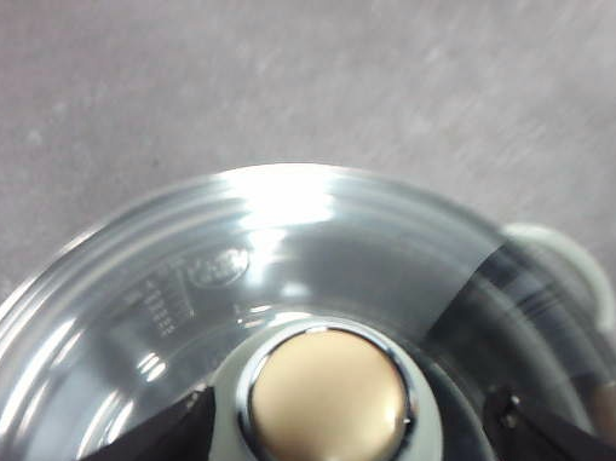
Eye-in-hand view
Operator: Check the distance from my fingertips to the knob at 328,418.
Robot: 0.9cm
